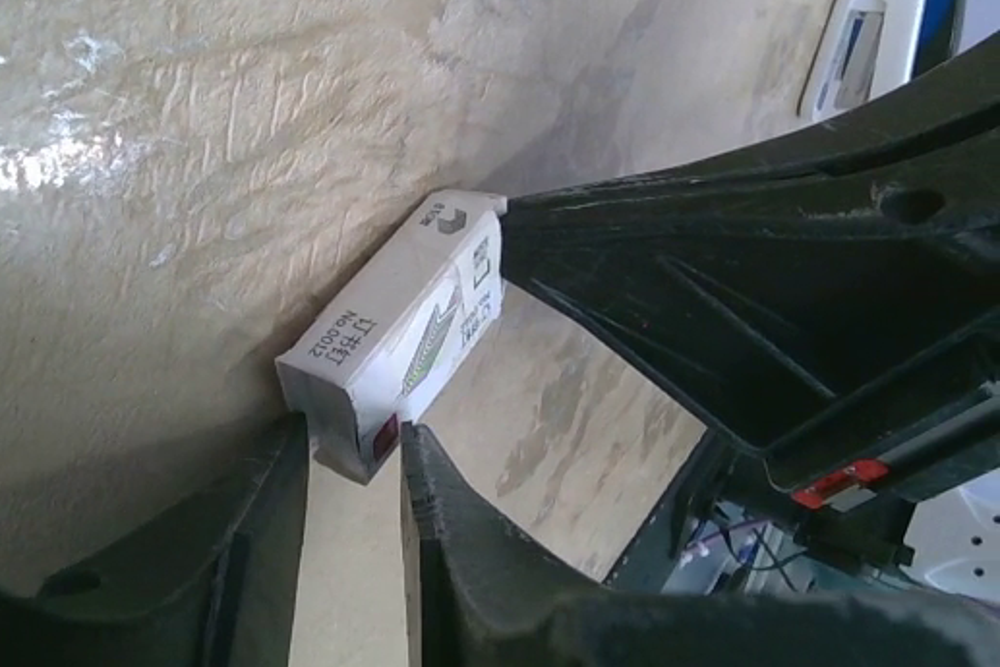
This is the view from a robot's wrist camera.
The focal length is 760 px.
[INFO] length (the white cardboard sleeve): 0.063 m
